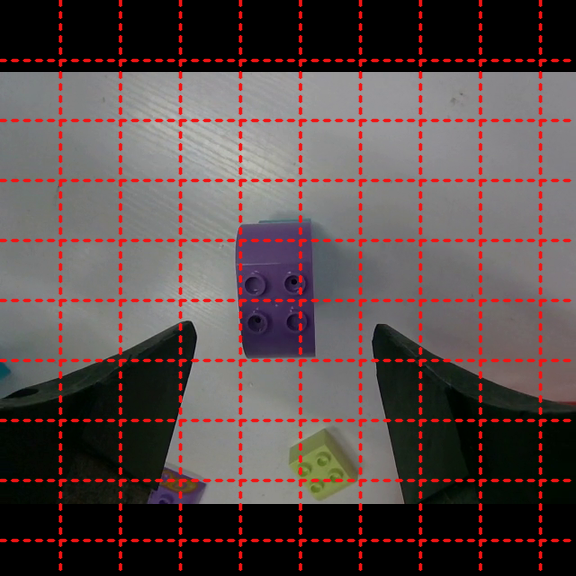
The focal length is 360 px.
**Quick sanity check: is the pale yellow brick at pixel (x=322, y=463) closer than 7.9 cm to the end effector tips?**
No.

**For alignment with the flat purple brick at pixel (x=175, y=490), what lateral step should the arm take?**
8.5 cm to the left, more or less.

